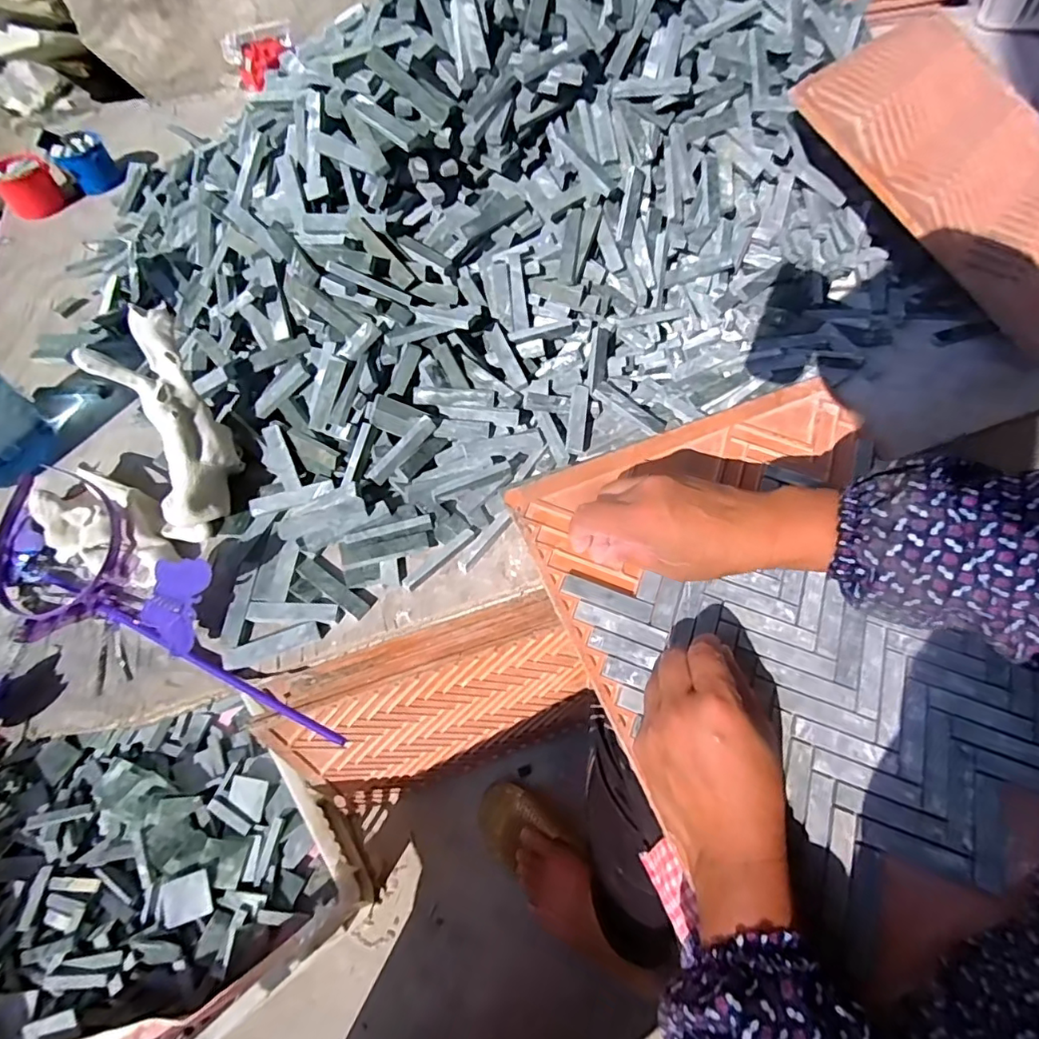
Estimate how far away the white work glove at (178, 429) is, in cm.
39.6
